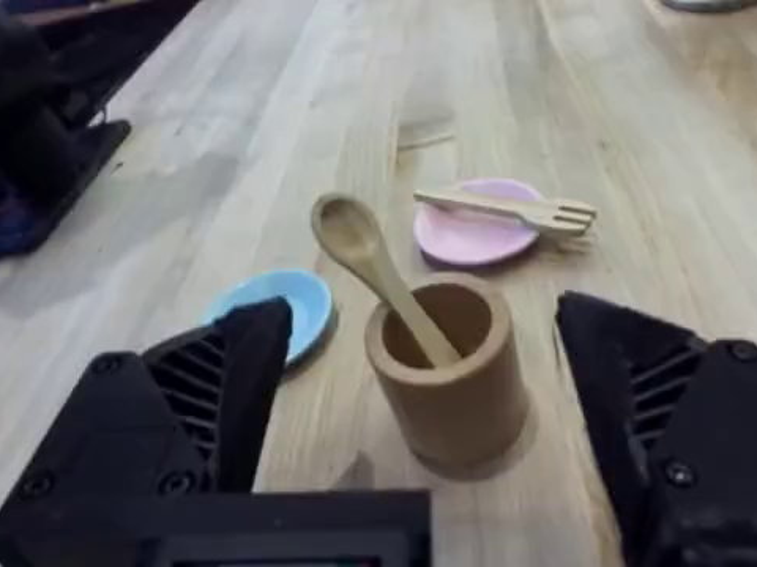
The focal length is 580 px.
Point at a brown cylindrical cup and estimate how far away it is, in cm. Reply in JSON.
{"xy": [461, 402], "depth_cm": 20.9}
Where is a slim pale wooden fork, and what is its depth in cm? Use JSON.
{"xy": [562, 218], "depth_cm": 31.5}
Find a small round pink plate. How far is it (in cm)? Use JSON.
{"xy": [464, 237], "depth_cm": 34.0}
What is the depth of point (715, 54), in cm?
44.1
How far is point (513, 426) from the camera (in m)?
0.233
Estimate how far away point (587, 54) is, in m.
0.489
